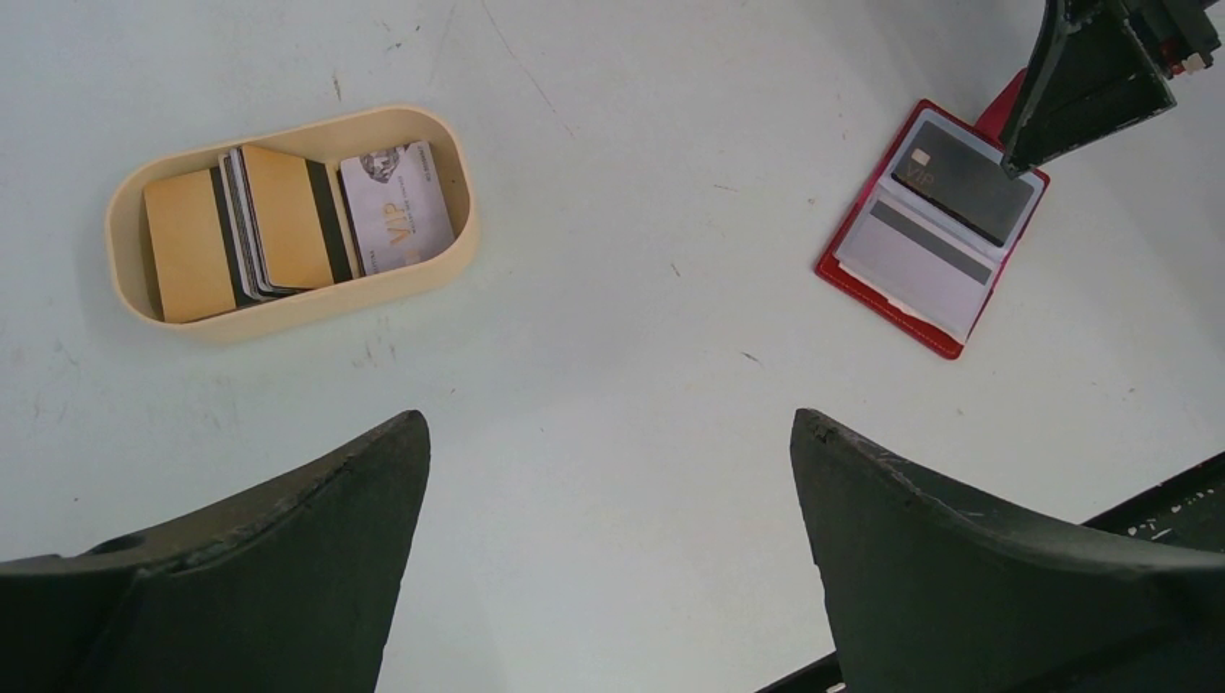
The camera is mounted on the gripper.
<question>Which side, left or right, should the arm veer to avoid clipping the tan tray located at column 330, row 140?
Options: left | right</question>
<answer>right</answer>
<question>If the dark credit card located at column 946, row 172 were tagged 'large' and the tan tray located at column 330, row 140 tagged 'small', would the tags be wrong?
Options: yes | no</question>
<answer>yes</answer>
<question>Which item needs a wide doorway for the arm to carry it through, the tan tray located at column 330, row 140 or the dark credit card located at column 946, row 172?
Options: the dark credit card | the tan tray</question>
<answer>the tan tray</answer>
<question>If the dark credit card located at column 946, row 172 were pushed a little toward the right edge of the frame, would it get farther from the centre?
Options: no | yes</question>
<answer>yes</answer>
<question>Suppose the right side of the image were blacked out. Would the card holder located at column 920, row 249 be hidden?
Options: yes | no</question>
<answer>yes</answer>
